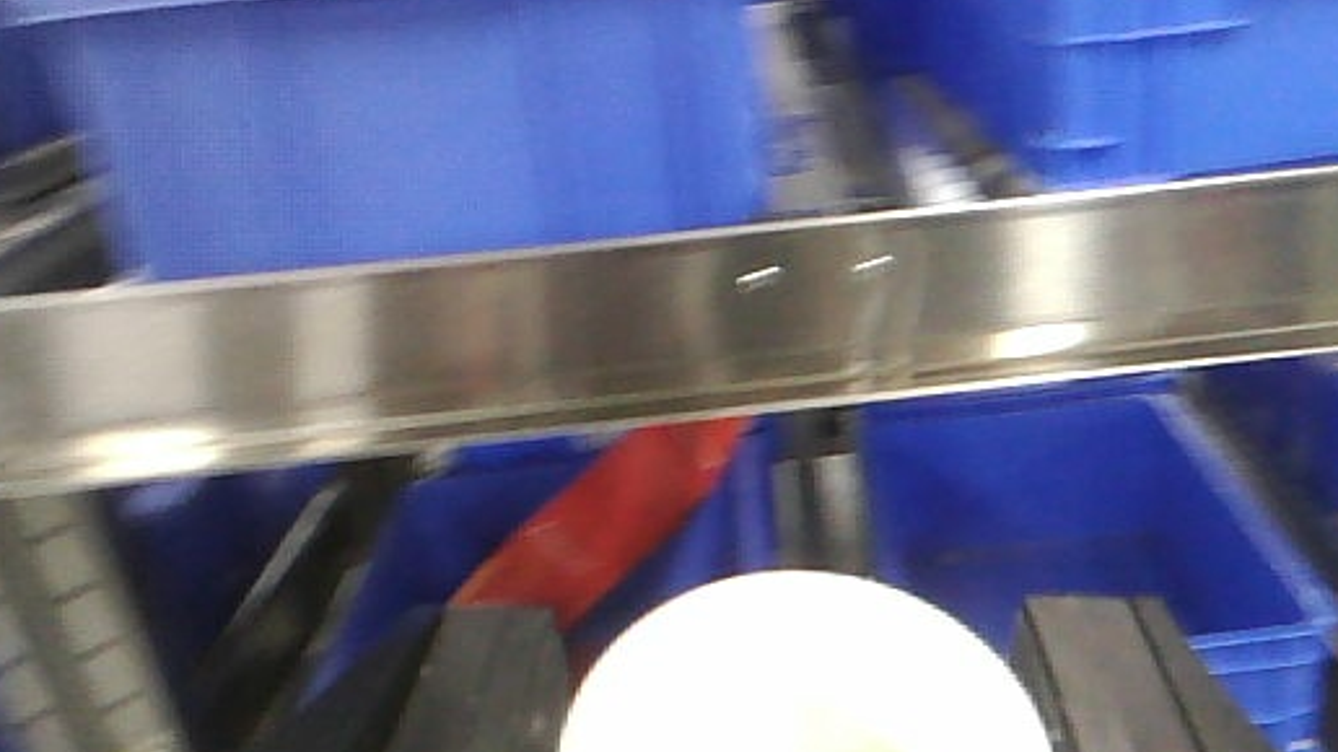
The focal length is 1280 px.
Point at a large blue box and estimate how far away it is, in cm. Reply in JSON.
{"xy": [1204, 1], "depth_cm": 64.9}
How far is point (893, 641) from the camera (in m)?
0.109
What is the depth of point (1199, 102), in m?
0.666
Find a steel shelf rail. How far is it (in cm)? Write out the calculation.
Location: (128, 382)
Edge pixels: (782, 224), (802, 404)
Apparent span = √((802 - 782)² + (404 - 224)²) = 181 px
Actual span ≈ 9.4 cm
Depth = focal length × actual span / apparent span = 1280 × 9.4 / 181 = 66.5 cm
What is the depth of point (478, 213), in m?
0.635
